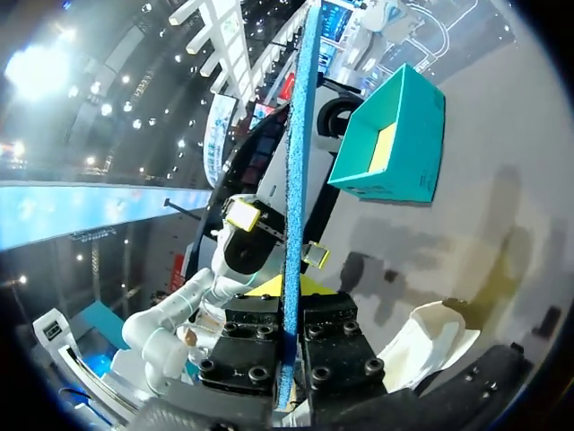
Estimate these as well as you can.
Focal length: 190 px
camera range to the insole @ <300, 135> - 6.5 cm.
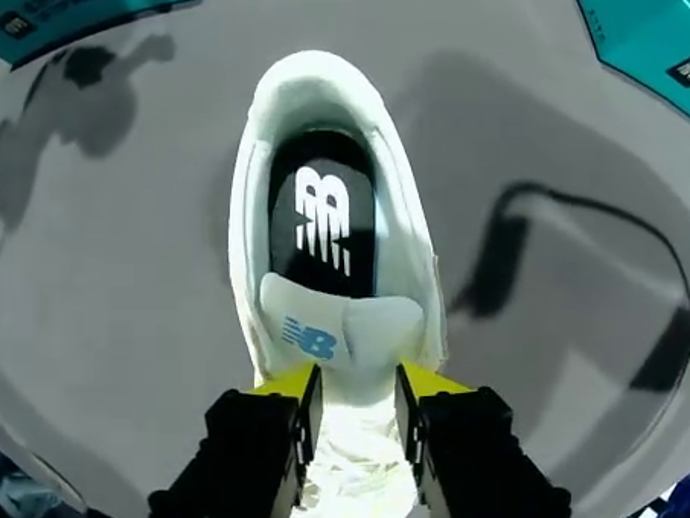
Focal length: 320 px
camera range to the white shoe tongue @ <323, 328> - 12.0 cm.
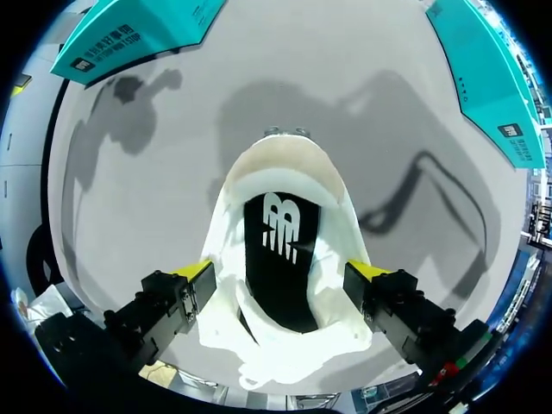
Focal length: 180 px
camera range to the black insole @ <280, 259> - 14.7 cm.
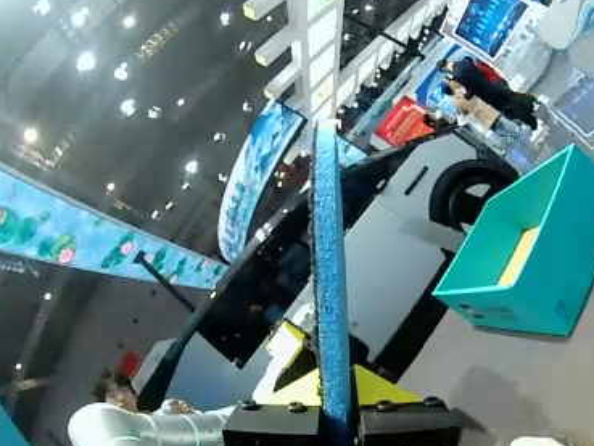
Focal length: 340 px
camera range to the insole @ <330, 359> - 8.8 cm.
